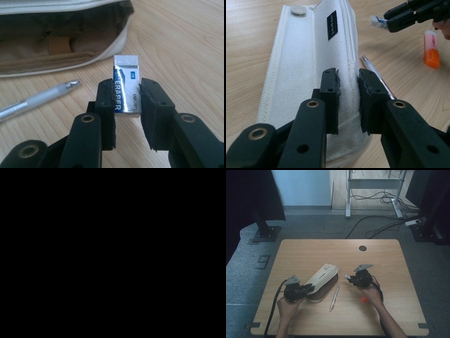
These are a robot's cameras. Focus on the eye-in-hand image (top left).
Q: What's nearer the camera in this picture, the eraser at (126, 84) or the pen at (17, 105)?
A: It's the eraser.
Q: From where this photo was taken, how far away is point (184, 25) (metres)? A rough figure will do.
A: 0.19 metres, roughly.
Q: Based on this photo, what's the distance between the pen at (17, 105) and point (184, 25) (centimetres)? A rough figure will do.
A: The distance is about 20 centimetres.
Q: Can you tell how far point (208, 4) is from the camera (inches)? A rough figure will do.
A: It's roughly 8 inches from the lens.
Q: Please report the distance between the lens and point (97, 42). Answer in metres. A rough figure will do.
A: Its depth is about 0.18 metres.
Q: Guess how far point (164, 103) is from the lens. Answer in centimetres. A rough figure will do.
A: The camera is 7 centimetres from point (164, 103).
